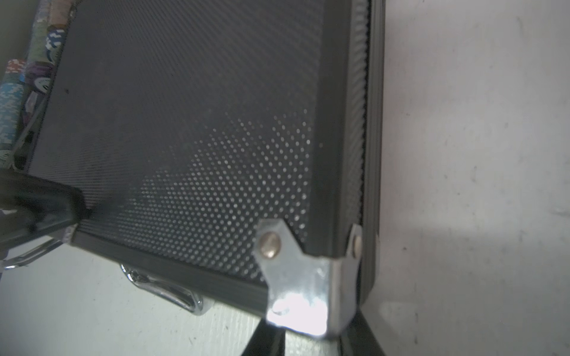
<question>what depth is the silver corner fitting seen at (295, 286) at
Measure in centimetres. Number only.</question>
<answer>5.2</answer>
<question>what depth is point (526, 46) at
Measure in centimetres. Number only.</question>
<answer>8.3</answer>
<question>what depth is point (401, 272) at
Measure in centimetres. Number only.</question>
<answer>8.9</answer>
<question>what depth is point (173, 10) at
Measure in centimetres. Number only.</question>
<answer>9.9</answer>
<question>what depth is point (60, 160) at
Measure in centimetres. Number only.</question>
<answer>14.6</answer>
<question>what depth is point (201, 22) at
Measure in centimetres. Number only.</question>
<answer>8.7</answer>
